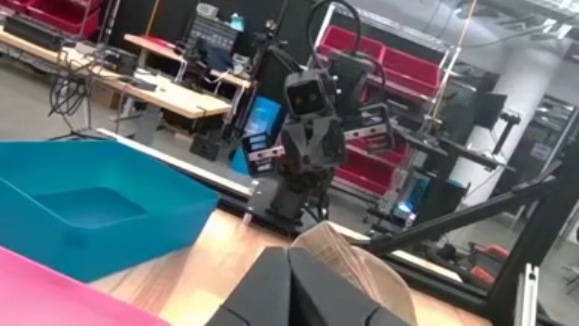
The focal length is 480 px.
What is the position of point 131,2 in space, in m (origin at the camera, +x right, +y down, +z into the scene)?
(-1.767, -1.792, 5.312)

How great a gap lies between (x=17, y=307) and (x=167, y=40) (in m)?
5.355

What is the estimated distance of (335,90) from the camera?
2.162 ft

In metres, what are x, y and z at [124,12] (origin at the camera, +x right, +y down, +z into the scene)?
(-1.857, -1.683, 5.321)

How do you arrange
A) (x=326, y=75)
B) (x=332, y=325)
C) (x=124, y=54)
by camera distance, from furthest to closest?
1. (x=124, y=54)
2. (x=326, y=75)
3. (x=332, y=325)

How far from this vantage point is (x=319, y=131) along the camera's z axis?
58.9cm

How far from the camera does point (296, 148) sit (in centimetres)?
59.1

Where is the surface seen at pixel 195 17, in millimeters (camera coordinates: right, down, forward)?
(-1034, -1589, 5267)

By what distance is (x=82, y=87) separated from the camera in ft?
8.112

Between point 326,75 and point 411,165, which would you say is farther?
point 411,165

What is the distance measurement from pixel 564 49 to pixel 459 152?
1.663m

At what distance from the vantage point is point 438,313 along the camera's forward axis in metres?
0.729

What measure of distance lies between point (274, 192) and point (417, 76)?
4.412 m

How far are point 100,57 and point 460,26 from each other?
397.6 centimetres

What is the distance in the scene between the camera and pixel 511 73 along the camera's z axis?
4985mm

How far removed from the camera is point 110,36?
17.309 ft

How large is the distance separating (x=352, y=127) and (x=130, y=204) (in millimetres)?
317

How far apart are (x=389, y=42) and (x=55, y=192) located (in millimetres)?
4929

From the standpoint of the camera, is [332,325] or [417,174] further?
[417,174]

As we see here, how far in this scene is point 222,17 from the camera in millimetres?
5319

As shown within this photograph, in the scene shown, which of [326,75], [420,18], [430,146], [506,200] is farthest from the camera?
[420,18]

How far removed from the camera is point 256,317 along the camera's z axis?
0.230ft

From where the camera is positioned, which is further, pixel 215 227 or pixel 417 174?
pixel 417 174
